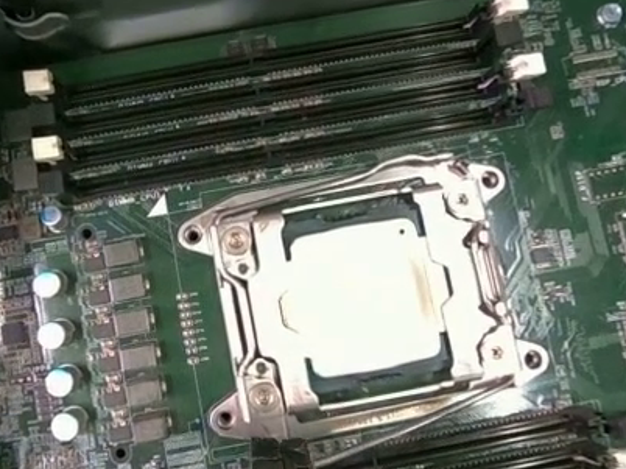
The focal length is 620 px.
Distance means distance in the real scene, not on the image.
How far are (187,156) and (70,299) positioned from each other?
0.06m

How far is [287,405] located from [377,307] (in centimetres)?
3.9

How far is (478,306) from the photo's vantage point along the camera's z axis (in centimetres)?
18.9

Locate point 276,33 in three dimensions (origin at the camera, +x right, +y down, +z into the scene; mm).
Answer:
(-12, -65, 197)

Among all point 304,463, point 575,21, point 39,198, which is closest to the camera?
point 304,463

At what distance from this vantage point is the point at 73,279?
181 mm

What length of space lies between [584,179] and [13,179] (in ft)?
0.58

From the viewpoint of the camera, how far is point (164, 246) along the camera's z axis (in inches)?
7.30

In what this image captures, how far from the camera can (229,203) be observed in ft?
0.62

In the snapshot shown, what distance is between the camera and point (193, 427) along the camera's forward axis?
180mm

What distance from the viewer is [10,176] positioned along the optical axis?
0.597 feet

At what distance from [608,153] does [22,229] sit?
0.19 meters

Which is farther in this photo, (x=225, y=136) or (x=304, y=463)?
(x=225, y=136)

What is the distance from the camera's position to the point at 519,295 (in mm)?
196

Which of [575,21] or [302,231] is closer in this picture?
[302,231]

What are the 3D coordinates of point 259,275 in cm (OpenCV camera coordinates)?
(-1.6, 1.2, 18.2)

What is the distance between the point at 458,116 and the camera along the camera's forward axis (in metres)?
0.20
